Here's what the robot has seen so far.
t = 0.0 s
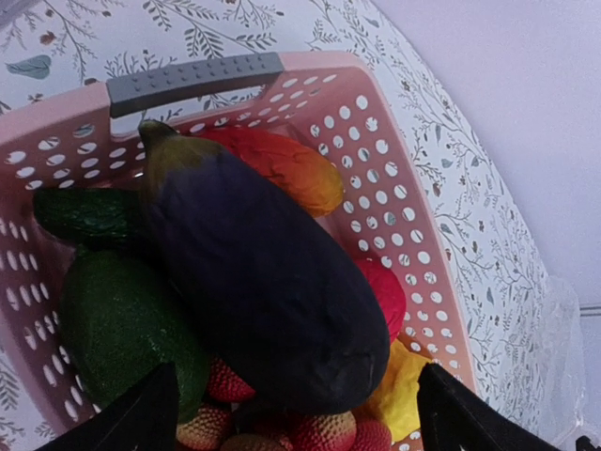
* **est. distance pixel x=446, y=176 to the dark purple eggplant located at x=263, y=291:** 325 millimetres
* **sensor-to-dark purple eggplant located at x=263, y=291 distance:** 103 millimetres
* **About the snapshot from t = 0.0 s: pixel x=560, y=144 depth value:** 370 millimetres
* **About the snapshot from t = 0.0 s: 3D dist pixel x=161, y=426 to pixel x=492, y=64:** 486 millimetres
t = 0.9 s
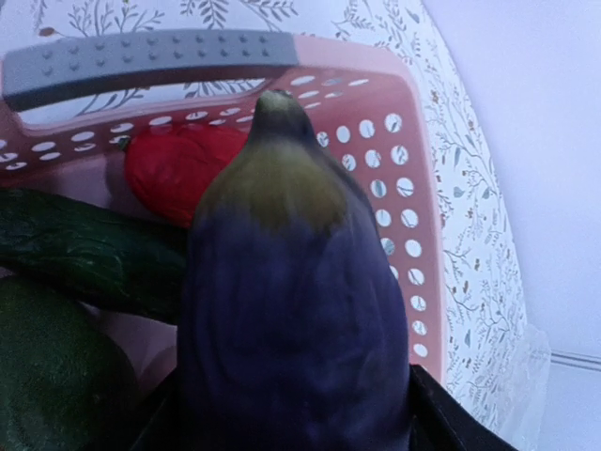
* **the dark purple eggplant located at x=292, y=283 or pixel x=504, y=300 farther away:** pixel x=504, y=300
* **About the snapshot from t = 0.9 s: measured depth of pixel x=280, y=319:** 63 millimetres
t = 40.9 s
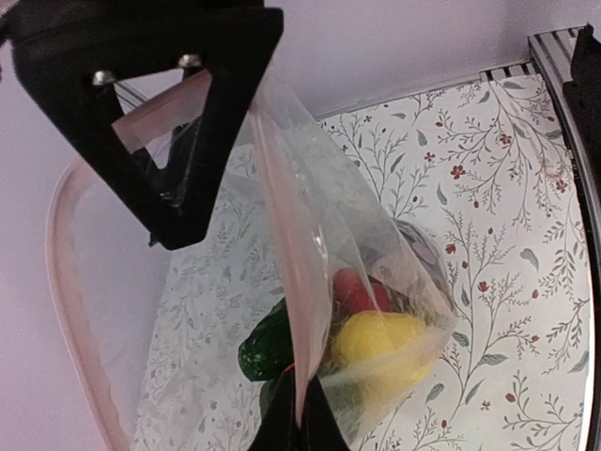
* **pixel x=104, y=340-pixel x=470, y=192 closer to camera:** pixel x=470, y=192
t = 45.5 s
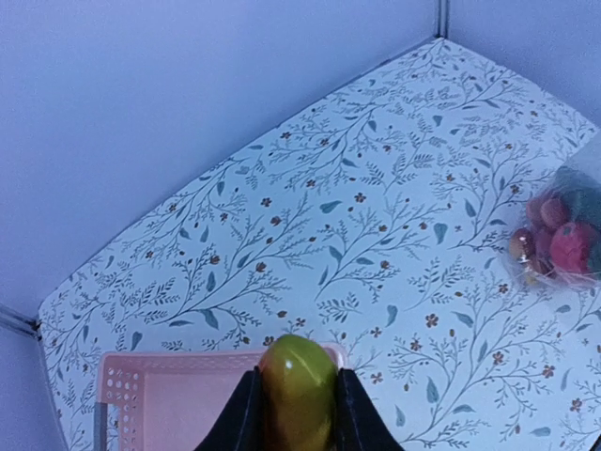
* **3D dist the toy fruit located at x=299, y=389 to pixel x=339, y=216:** 377 millimetres
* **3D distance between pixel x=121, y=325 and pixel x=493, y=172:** 623 millimetres
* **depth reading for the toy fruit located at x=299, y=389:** 80 millimetres
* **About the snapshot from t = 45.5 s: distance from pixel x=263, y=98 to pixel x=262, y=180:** 155 millimetres
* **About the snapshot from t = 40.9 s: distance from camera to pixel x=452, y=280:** 309 millimetres
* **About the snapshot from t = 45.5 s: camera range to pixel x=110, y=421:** 329 millimetres
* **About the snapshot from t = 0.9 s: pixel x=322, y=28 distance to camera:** 202 millimetres
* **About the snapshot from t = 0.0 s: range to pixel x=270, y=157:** 167 millimetres
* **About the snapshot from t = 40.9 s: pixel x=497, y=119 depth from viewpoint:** 342 millimetres
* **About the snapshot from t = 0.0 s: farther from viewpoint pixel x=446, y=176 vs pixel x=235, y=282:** pixel x=446, y=176
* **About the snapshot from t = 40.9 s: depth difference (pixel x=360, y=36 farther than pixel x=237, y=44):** 362 millimetres
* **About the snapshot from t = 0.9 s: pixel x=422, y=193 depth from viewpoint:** 135 millimetres
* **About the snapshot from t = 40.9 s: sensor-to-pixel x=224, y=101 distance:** 78 millimetres
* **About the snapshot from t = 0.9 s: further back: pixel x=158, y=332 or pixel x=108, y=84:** pixel x=158, y=332
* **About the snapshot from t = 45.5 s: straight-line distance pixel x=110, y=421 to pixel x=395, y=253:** 455 millimetres
